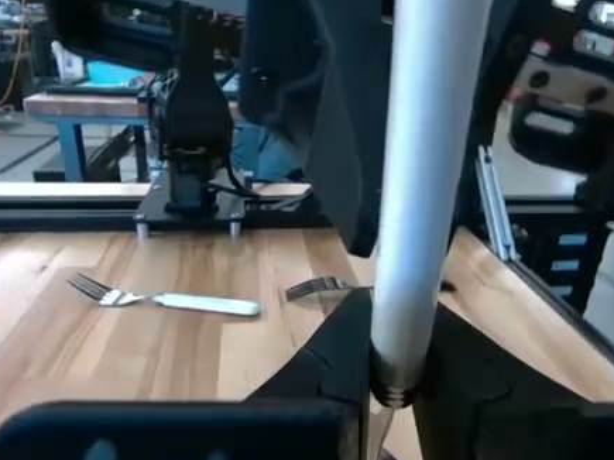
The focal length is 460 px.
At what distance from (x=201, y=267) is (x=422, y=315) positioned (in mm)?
439

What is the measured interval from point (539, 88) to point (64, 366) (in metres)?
0.357

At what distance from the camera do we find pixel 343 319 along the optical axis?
8.5cm

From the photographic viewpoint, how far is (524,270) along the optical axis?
0.499 m

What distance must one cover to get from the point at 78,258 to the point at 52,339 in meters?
0.142

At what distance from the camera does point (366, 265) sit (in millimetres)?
503

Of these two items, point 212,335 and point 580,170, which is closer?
point 580,170

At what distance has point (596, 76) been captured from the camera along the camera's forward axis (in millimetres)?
134

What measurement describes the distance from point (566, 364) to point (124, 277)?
413mm

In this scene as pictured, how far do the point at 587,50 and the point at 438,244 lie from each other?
0.107 metres

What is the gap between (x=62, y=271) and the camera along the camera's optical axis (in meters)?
0.477

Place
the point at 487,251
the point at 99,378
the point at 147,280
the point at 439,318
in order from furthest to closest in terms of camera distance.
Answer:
the point at 487,251
the point at 147,280
the point at 99,378
the point at 439,318

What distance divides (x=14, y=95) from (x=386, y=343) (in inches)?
235.05

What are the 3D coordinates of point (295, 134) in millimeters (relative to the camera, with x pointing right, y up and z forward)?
(-3, 26, 125)

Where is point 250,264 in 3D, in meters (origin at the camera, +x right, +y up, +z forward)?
(-0.060, -0.037, 0.501)

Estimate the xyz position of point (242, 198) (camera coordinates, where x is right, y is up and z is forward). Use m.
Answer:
(-0.083, 0.041, 0.604)

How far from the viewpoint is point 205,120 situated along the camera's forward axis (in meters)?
0.528

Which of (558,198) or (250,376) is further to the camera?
(558,198)

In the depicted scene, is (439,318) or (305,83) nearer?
(439,318)

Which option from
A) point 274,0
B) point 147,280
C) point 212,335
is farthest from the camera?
point 147,280

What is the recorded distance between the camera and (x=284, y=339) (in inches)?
15.00

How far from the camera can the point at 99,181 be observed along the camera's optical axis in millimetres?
1805

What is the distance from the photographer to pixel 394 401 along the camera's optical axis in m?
0.082
